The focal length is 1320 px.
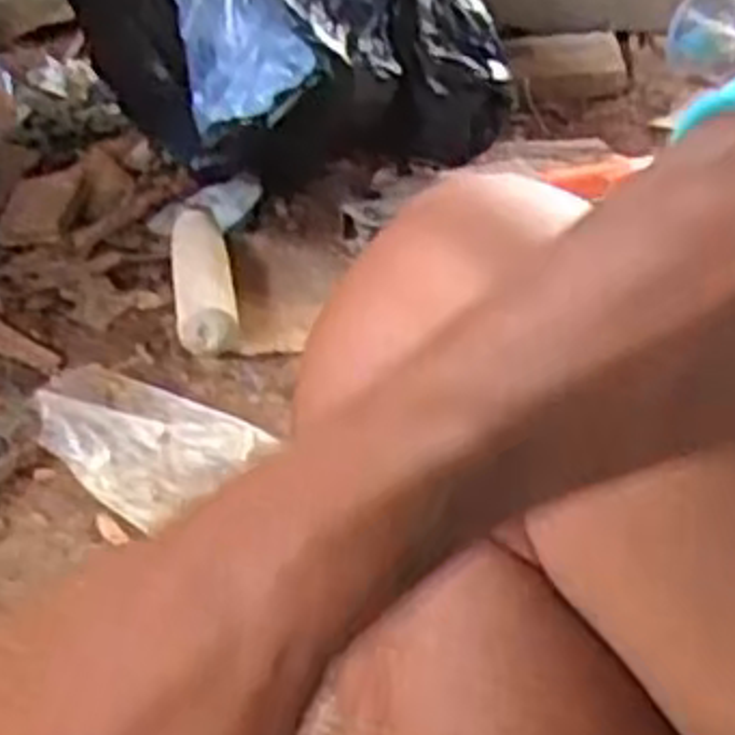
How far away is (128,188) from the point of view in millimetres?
994

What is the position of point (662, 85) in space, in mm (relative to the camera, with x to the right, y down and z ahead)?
(261, -249, 1154)

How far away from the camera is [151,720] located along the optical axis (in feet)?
0.66

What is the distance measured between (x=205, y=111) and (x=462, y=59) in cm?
19.7

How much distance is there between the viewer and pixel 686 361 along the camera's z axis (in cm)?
25.9

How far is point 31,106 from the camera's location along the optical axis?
1142 millimetres

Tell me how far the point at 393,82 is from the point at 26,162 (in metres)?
0.34

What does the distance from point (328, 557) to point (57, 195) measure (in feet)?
2.74

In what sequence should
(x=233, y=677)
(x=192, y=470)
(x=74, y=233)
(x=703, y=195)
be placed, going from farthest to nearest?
(x=74, y=233) → (x=192, y=470) → (x=703, y=195) → (x=233, y=677)

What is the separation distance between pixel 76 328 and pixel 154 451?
0.16m

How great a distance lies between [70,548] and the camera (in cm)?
67.2

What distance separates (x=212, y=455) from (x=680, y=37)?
25.71 inches

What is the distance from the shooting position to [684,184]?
0.28 metres

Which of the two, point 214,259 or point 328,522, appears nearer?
point 328,522

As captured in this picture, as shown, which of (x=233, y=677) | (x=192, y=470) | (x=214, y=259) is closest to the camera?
(x=233, y=677)

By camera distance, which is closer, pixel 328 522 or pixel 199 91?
pixel 328 522

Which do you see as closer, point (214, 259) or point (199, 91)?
point (214, 259)

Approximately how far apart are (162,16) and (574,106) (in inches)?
14.31

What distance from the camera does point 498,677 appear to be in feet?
1.11

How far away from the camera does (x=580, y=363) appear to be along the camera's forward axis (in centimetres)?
24.9

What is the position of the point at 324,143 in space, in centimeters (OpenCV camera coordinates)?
(-2.9, -15.4, 91.0)

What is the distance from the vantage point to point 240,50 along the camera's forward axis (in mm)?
976

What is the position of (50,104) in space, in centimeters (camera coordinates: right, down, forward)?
(-27.2, -22.6, 114.7)
